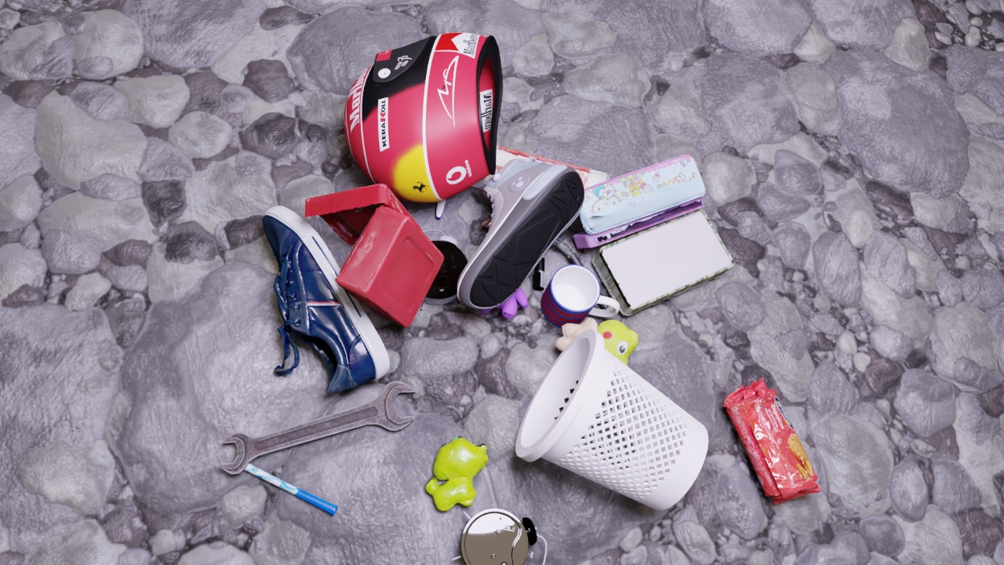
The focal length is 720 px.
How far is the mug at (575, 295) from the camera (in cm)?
108.1
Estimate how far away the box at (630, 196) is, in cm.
113.4
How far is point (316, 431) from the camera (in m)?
0.982
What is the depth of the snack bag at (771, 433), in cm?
104.2
